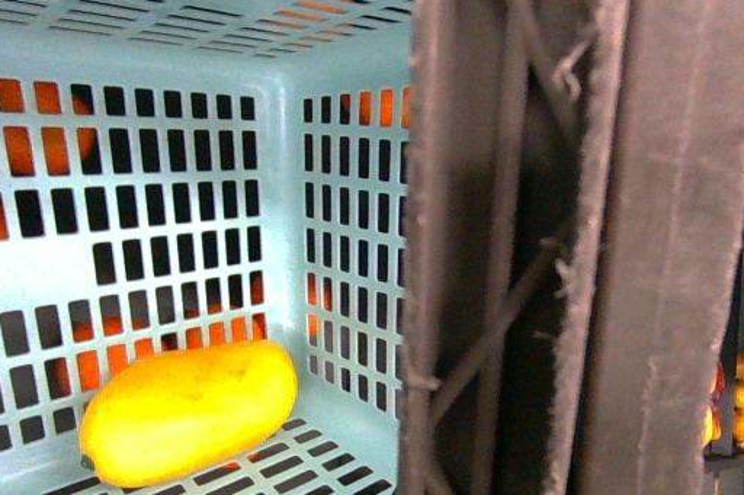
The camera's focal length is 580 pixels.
Input: For a two-finger grasp, how wide is the orange-yellow mango? Report lengths in mm.
Output: 58
